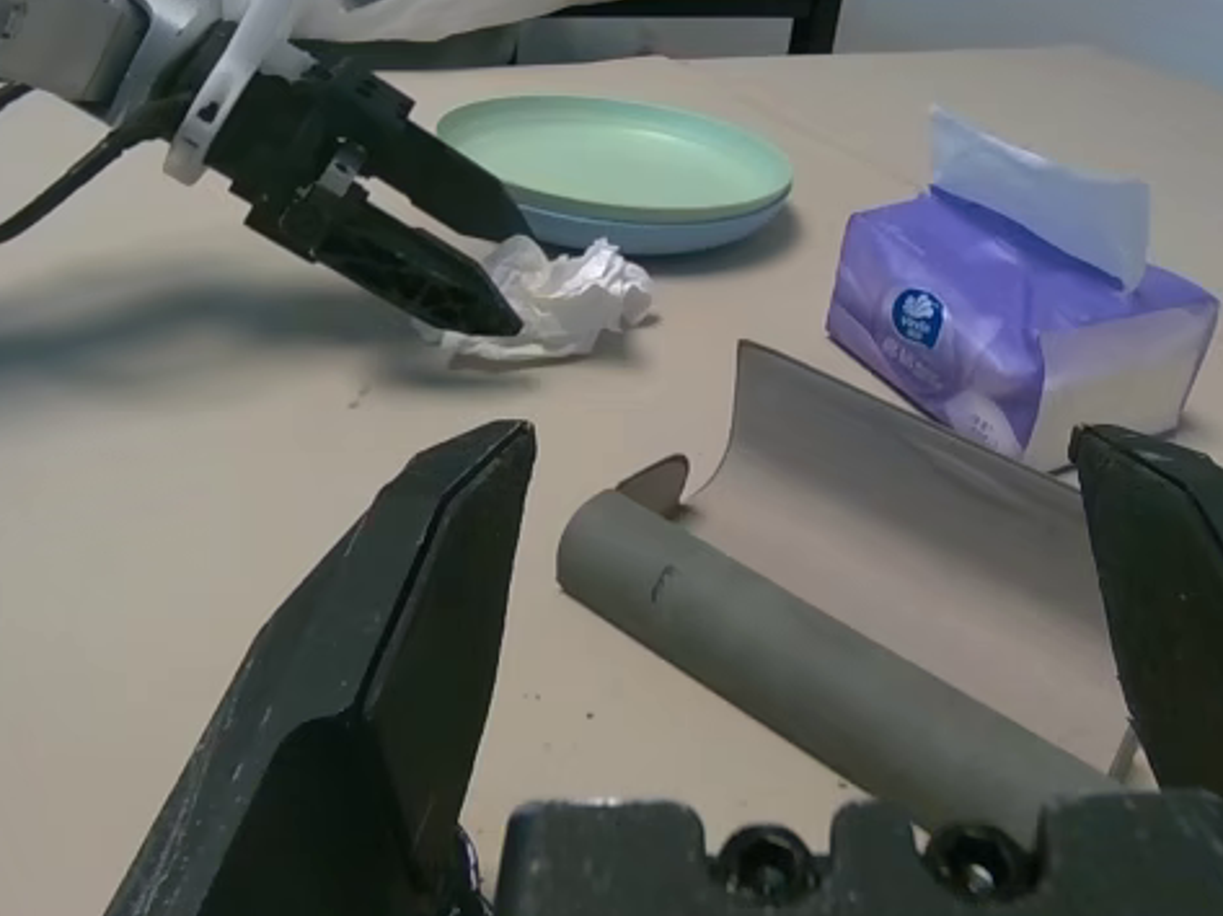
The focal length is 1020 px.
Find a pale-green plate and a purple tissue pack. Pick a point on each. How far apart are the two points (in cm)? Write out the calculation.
Pale-green plate: at (570, 156), depth ~ 56.7 cm
Purple tissue pack: at (1001, 332), depth ~ 36.1 cm
Gap in the image plane ~ 20.7 cm
Depth gap = 56.7 - 36.1 = 20.6 cm
Total distance = sqrt(gap in the image plane**2 + depth gap**2) = sqrt(20.7**2 + 20.6**2) = 29.2 cm
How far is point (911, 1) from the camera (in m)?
2.02
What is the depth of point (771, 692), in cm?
25.1
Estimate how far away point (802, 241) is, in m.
0.54
